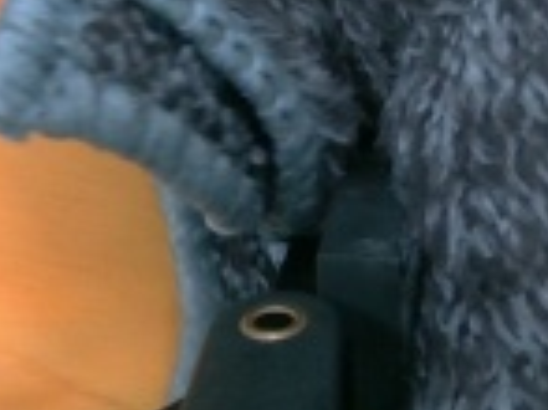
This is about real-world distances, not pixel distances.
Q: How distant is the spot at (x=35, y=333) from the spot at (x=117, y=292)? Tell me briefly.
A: Looks like 0.8 inches.
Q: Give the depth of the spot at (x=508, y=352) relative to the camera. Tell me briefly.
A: Somewhere near 2.8 inches.
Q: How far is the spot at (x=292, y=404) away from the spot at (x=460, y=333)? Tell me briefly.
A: Estimated: 0.7 inches.
